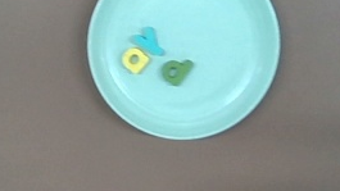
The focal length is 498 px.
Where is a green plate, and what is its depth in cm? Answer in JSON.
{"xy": [217, 7], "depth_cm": 52.5}
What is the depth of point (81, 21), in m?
0.541
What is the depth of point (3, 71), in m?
0.558
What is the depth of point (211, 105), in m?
0.549
